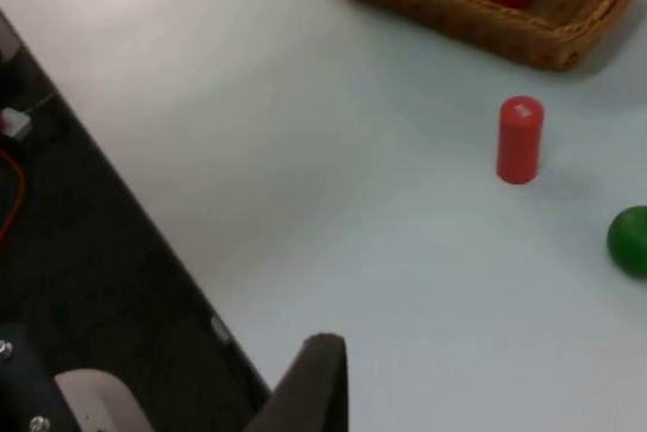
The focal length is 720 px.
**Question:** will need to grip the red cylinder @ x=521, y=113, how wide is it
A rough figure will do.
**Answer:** 0.03 m.

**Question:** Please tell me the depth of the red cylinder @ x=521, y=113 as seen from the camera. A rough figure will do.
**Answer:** 0.47 m.

